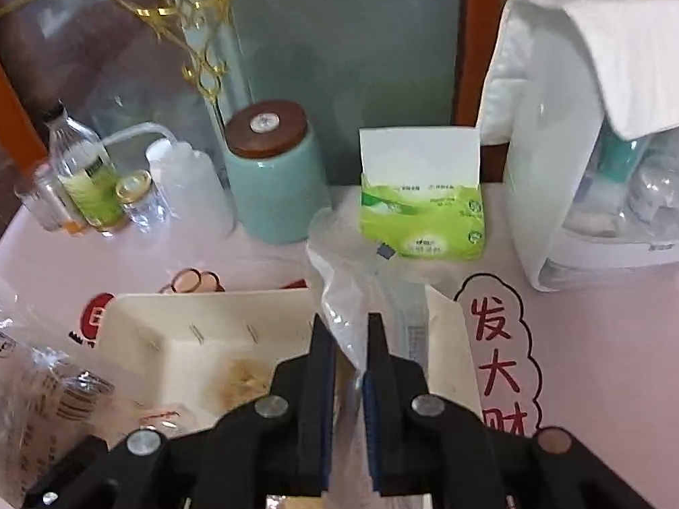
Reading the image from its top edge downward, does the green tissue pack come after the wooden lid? yes
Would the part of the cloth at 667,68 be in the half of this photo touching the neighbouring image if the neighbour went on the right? yes
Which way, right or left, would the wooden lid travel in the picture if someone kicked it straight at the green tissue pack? right
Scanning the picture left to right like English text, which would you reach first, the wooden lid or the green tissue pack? the wooden lid
